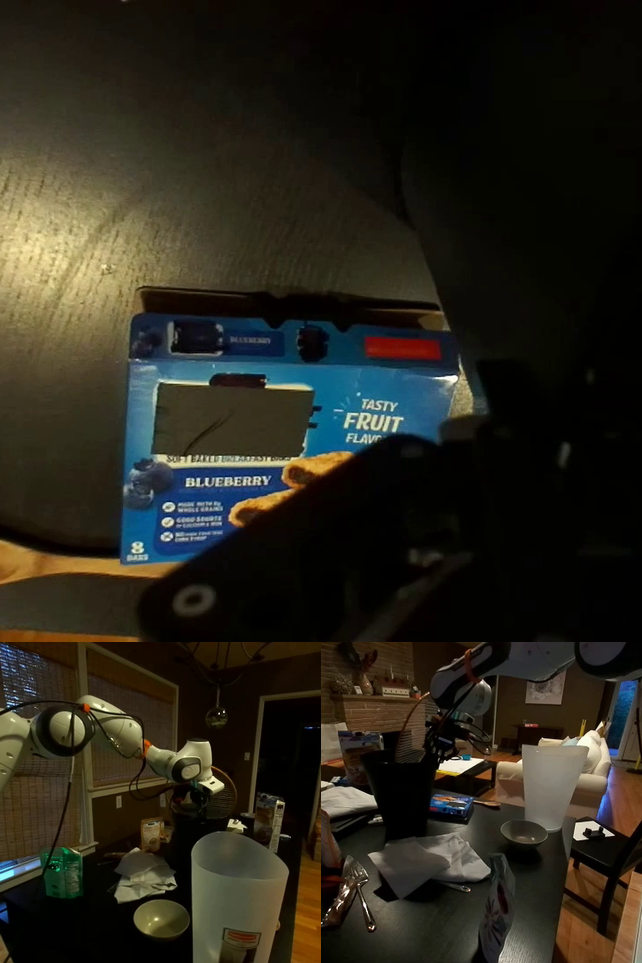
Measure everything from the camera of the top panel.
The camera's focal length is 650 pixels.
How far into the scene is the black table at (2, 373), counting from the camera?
39.3 centimeters
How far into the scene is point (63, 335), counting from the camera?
39.1 centimeters
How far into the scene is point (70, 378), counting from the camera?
40.2 centimeters
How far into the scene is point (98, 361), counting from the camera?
40.1 centimeters
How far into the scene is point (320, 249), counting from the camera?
39.7 centimeters
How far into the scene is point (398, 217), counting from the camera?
39.7 centimeters
